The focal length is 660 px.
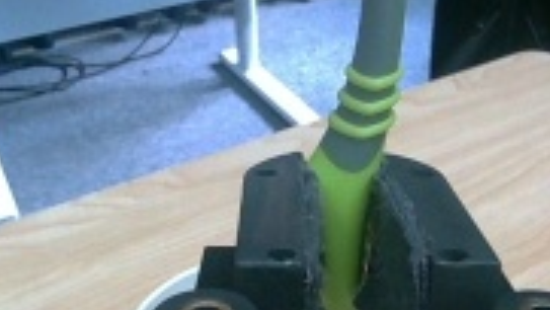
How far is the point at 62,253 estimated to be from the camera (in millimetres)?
375

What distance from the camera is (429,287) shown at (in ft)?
0.252

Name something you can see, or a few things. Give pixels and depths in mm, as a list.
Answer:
- toothbrush [363,117]: 97 mm

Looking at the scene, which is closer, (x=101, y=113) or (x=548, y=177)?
(x=548, y=177)

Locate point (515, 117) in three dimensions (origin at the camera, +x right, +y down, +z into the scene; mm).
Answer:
(179, -28, 494)

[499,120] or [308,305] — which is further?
[499,120]

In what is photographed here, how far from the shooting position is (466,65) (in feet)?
5.202

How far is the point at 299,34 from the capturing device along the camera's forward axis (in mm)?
2118

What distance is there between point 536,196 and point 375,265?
1.146 ft

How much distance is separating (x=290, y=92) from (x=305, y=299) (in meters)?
1.647

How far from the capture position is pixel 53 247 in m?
0.379

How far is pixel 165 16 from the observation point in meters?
2.258

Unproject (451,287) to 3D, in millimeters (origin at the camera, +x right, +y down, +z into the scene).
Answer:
(21, 16, 77)

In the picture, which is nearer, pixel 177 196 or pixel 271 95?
pixel 177 196

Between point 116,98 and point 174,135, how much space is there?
26.6 cm

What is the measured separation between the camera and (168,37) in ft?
6.970

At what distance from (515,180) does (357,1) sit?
2020mm

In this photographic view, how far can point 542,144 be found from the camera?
1.514 feet
